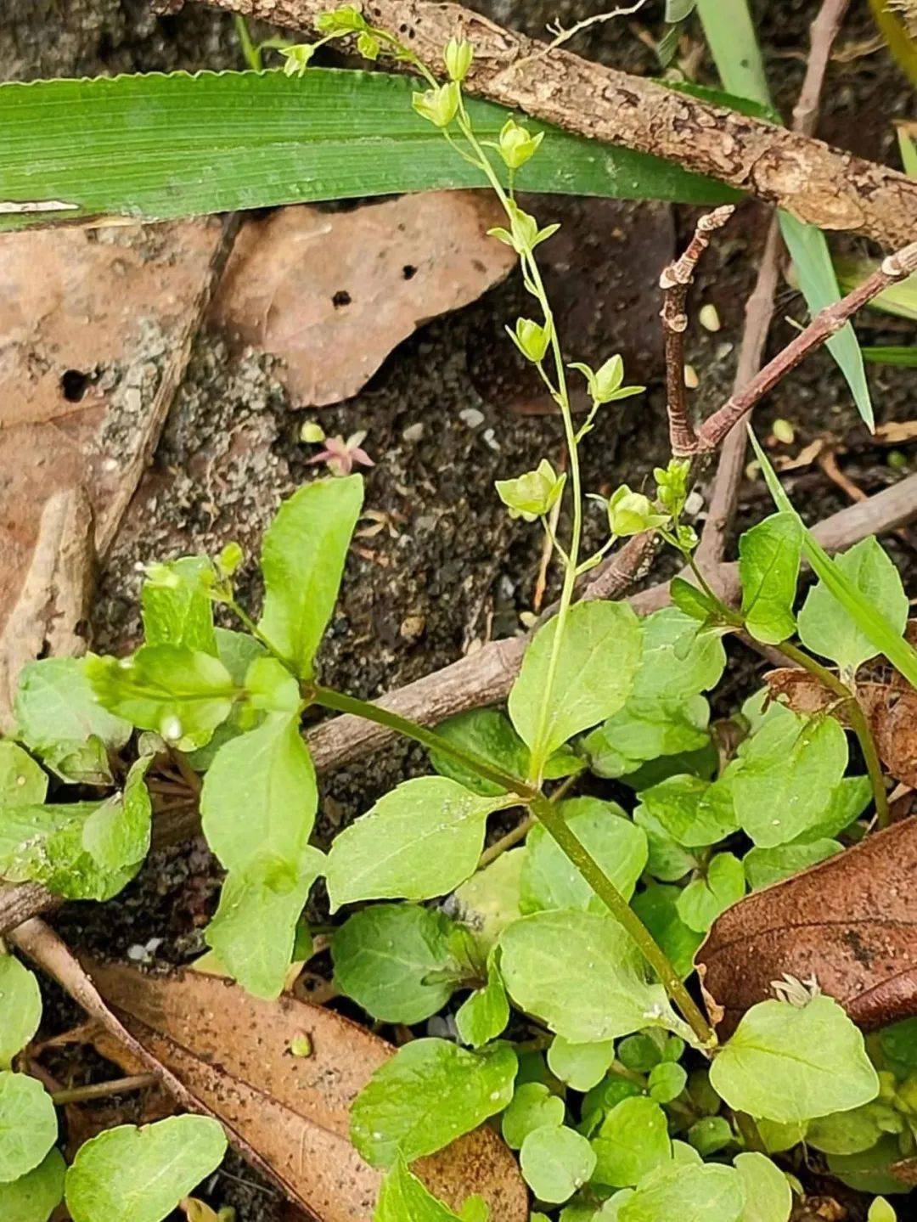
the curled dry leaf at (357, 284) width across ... 2 cm
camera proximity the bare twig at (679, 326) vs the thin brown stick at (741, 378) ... the bare twig
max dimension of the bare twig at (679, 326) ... 2 cm
